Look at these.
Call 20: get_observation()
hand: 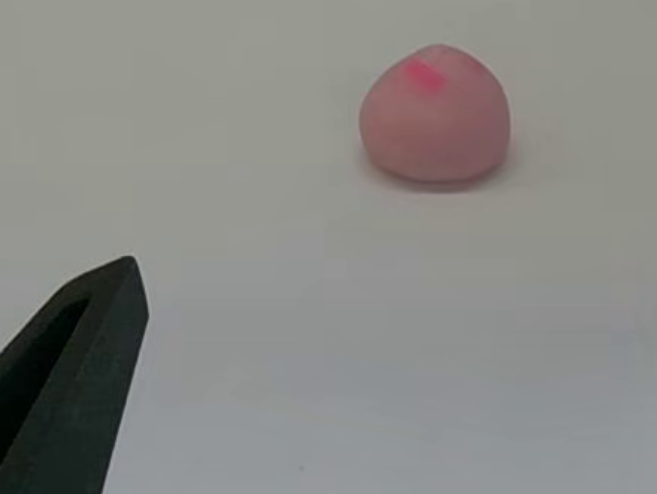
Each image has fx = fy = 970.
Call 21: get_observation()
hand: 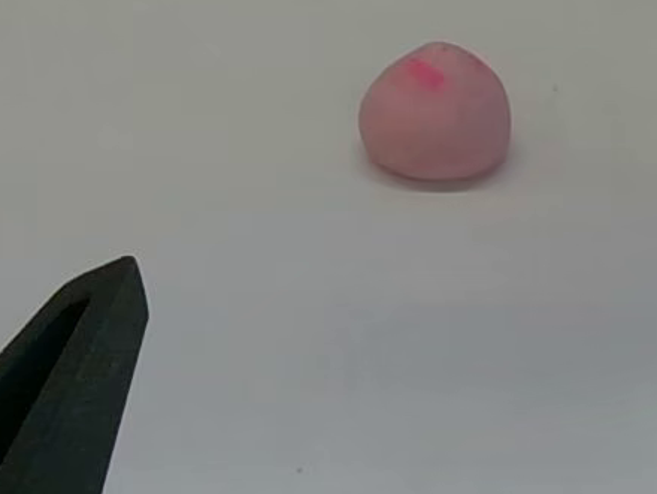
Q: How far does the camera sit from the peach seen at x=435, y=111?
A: Close to 394 mm.
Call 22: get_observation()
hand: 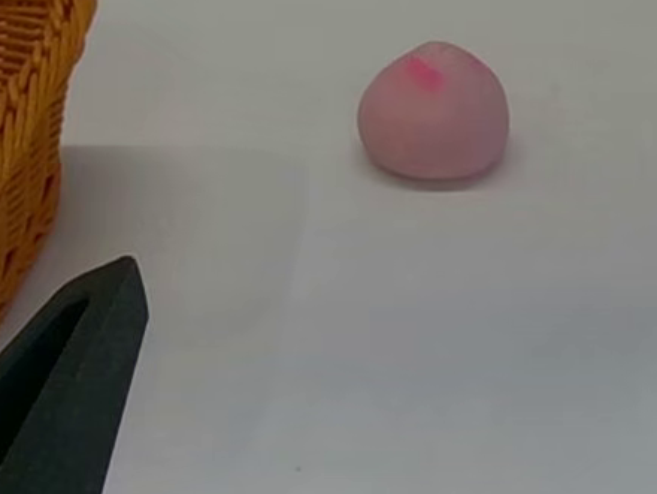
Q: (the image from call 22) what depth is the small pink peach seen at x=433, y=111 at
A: It's about 394 mm away.
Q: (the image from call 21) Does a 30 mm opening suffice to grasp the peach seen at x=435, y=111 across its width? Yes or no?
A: No.
